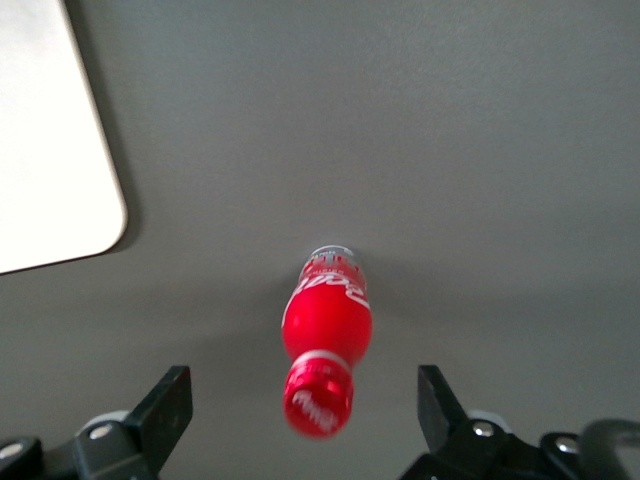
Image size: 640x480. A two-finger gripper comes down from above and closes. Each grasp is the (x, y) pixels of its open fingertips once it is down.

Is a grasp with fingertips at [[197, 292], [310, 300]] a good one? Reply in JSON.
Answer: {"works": false, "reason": "misses"}

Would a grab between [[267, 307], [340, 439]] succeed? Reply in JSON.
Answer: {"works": true}

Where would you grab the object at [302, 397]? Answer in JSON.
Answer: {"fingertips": [[264, 349], [376, 351]]}

